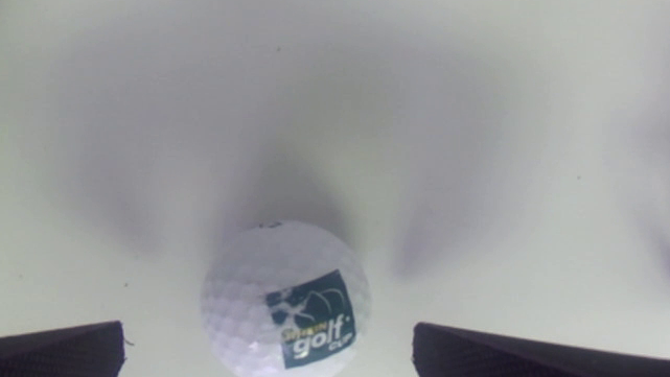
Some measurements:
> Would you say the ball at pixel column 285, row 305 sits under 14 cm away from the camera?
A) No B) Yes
B)
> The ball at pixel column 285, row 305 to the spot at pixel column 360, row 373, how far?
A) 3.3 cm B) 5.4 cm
B)
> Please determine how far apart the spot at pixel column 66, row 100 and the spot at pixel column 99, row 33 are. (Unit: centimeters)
2.7 cm
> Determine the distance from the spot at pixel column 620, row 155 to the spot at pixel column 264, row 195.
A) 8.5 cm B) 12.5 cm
B)
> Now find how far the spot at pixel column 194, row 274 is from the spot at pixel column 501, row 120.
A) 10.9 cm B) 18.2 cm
A)
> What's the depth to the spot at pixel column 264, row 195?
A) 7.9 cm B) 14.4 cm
B)
